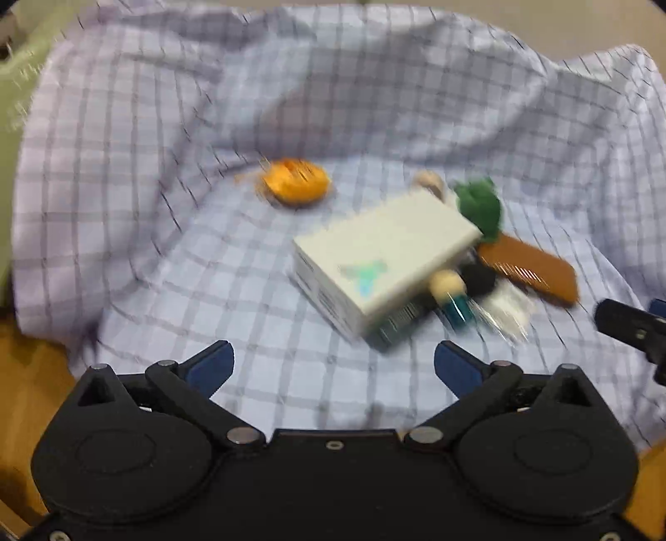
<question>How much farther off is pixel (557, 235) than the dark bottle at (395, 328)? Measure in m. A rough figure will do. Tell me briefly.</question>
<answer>About 0.15 m further away.</answer>
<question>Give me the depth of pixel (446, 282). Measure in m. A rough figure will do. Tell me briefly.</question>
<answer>Approximately 0.28 m.</answer>
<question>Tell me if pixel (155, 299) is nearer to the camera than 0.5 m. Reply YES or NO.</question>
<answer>YES</answer>
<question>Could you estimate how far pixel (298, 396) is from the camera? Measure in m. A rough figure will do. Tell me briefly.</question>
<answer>Approximately 0.22 m.</answer>
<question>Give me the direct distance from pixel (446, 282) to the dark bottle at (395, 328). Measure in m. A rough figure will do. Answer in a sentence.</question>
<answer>My estimate is 0.07 m.</answer>
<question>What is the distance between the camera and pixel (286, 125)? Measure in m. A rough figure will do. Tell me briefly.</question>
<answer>Roughly 0.40 m from the viewpoint.</answer>
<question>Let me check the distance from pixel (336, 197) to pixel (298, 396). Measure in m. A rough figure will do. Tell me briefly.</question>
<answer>~0.27 m</answer>
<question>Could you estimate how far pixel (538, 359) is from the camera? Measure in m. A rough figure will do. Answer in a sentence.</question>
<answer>That's 0.24 m.</answer>
